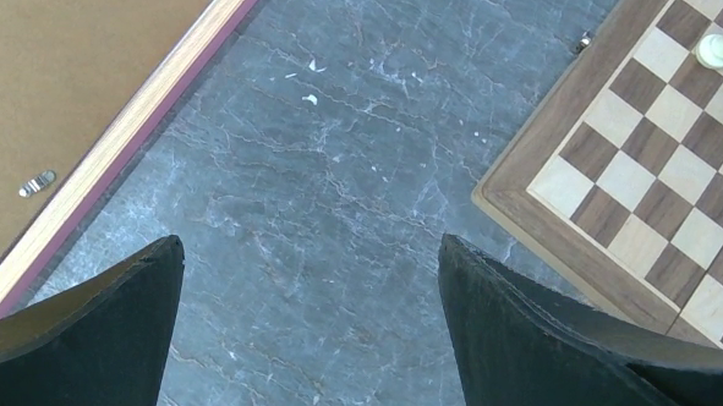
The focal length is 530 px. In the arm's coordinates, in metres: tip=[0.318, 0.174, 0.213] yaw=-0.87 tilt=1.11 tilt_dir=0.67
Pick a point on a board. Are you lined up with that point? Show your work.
Board: pixel (663, 192)
Going straight down, the gripper lands at: (294, 281)
Error right in the picture ≈ 0.240 m
Error up in the picture ≈ 0.054 m
Picture right, in the arm's axes = (cos(yaw), sin(yaw)) = (cos(-0.87), sin(-0.87)) = (0.645, -0.764)
Picture up, in the arm's axes = (-sin(yaw), cos(yaw)) = (0.764, 0.645)
Move = error right × picture right + error up × picture up = 0.240 × (0.645, -0.764) + 0.054 × (0.764, 0.645) = (0.196, -0.149) m
Goal = tip + move = (0.318, 0.174) + (0.196, -0.149) = (0.514, 0.025) m
Length of the move = √(0.196² + (-0.149)²) = 0.246 m
Lined up (within 0.02 m)? 0.246 ≥ 0.02, so no
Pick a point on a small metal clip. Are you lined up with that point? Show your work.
Small metal clip: pixel (39, 182)
Going straight down, the gripper lands at: (294, 281)
Error right in the picture ≈ -0.161 m
Error up in the picture ≈ 0.061 m
Picture right, in the arm's axes = (cos(yaw), sin(yaw)) = (cos(-0.87), sin(-0.87)) = (0.645, -0.764)
Picture up, in the arm's axes = (-sin(yaw), cos(yaw)) = (0.764, 0.645)
Move = error right × picture right + error up × picture up = -0.161 × (0.645, -0.764) + 0.061 × (0.764, 0.645) = (-0.057, 0.162) m
Goal = tip + move = (0.318, 0.174) + (-0.057, 0.162) = (0.261, 0.336) m
Length of the move = √((-0.057)² + 0.162²) = 0.172 m
Lined up (within 0.02 m)? 0.172 ≥ 0.02, so no
